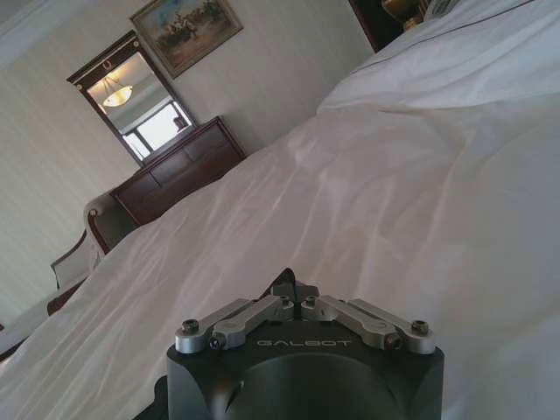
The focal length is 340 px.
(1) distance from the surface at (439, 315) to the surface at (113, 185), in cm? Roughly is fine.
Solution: A string stretched from the surface at (439, 315) to the surface at (113, 185) would measure 361 cm.
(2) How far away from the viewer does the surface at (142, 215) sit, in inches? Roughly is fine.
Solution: Relative to the camera, the surface at (142, 215) sits at a depth of 119 in.
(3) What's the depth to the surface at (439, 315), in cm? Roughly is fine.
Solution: The surface at (439, 315) is at a depth of 22 cm.
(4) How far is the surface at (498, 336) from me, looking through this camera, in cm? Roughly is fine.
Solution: The camera is separated from the surface at (498, 336) by 19 cm.
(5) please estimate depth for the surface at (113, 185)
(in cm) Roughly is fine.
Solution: In this image, the depth of the surface at (113, 185) is roughly 338 cm.
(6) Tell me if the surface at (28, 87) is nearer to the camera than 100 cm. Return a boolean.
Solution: False
